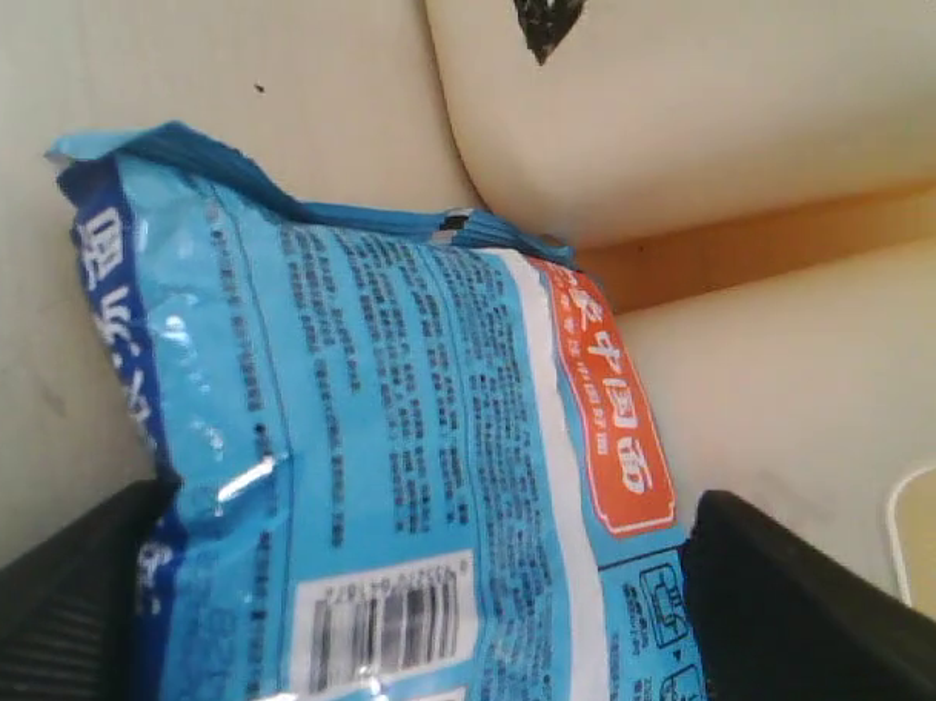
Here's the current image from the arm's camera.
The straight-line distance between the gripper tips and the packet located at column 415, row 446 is 0.6 inches.
